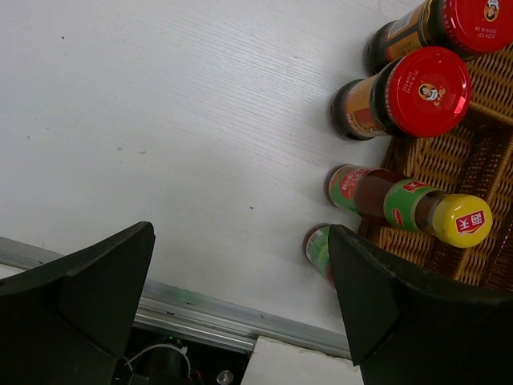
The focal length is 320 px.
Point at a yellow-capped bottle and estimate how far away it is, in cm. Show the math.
Pixel: (387, 198)
Opposite edges: (401, 229), (415, 180)
Size in the image = √((415 - 401)² + (229 - 180)²) = 51 px
True size ≈ 3.8 cm
Depth = focal length × true size / size in the image = 320 × 3.8 / 51 = 23.8 cm
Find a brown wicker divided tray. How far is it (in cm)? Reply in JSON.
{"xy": [467, 160], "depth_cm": 38.1}
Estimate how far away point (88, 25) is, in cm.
32.1
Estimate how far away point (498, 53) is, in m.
0.372
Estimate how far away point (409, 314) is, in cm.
7.2
